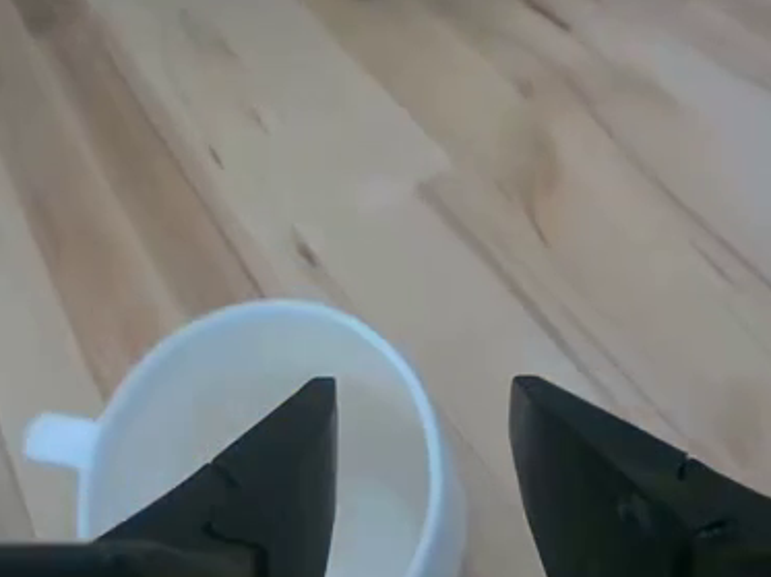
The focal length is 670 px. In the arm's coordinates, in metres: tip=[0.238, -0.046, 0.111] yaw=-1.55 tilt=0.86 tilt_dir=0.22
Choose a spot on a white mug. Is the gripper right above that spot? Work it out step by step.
White mug: at (383, 497)
Where the gripper would land: (481, 517)
Gap right in the image ~ -0.033 m
Gap up in the image ~ 0.008 m
Image right, in the arm's axes = (cos(yaw), sin(yaw)) = (cos(-1.55), sin(-1.55)) = (0.021, -1.000)
Image up, in the arm's axes = (-sin(yaw), cos(yaw)) = (1.000, 0.021)
Move = gap right * image right + gap up * image up = -0.033 * (0.021, -1.000) + 0.008 * (1.000, 0.021) = (0.007, 0.033) m
Goal = tip + move = (0.238, -0.046) + (0.007, 0.033) = (0.245, -0.013) m
Distance to move = sqrt(0.007**2 + 0.033**2) = 0.034 m
Lined up (within 0.02 m)? 0.034 >= 0.02, so no
